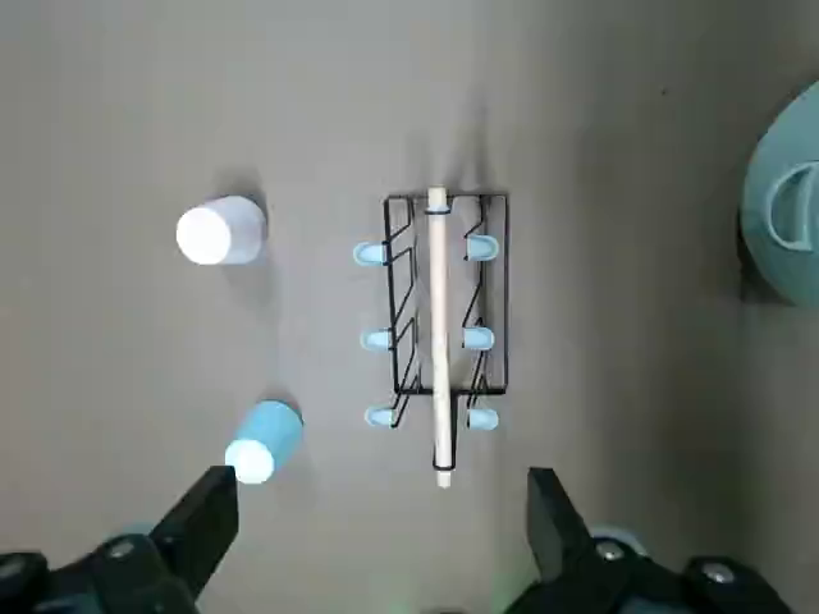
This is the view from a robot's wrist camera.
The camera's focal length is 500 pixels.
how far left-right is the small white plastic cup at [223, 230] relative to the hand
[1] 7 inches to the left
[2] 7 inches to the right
[1] 7 inches to the left
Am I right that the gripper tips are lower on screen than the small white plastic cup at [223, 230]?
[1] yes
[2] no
[1] yes
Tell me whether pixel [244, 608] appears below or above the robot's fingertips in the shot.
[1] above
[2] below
[2] below
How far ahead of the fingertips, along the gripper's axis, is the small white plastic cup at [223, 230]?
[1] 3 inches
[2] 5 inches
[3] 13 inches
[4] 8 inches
[3] 13 inches
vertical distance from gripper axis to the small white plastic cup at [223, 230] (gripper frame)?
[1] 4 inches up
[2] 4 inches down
[1] 4 inches up
